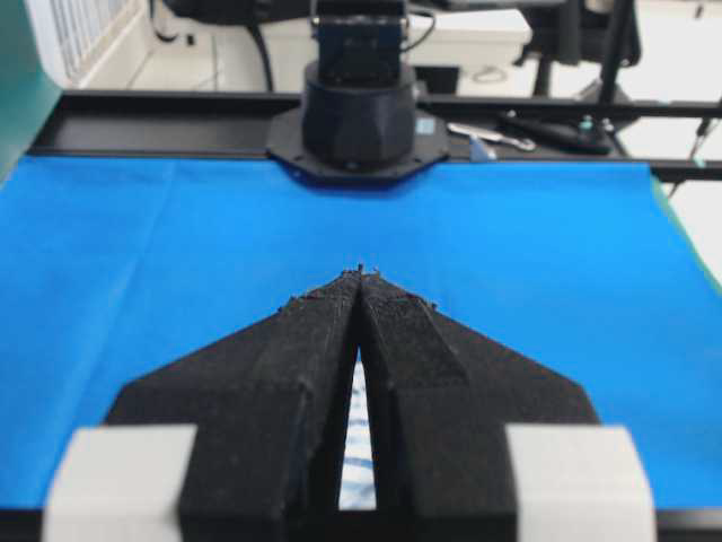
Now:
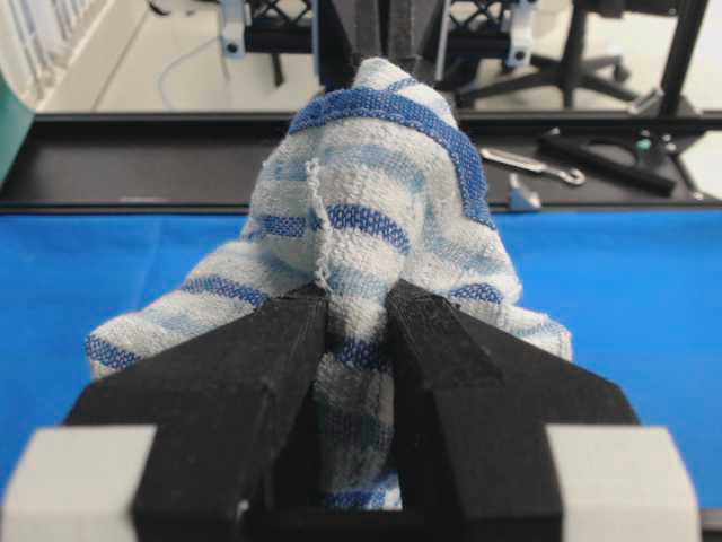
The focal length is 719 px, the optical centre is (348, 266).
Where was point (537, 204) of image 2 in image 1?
[494, 157]
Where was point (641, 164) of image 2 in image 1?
[582, 136]
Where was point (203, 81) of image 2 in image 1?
hidden
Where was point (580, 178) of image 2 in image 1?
[531, 145]
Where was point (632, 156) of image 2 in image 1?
[575, 131]
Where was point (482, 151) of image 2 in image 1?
[448, 125]
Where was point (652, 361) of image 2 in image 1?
[583, 260]
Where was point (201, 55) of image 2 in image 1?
hidden
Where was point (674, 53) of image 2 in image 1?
[609, 47]
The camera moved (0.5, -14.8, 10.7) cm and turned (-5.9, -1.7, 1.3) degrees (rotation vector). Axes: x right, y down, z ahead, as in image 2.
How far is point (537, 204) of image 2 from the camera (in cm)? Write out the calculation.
Same point in image 1: (494, 157)
Lens distortion: small
Without the rotation = (494, 157) rotated by (5.9, 1.7, -1.3) degrees = (516, 75)
Parallax in y = 75 - 204 = -129 px
Pixels from centre = 75 - 266 = -191 px
Depth = (focal length × move down - pixels from centre × move ahead) / parallax = (719 × (-14.8) - (-191) × 10.7) / (-129) = (-10641.2 - (-2043.7)) / (-129) = -8597.5 / (-129) = 66.6 cm
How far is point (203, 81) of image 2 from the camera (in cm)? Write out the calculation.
Same point in image 1: hidden, so can't triangulate
Estimated depth ≈ 236.2 cm
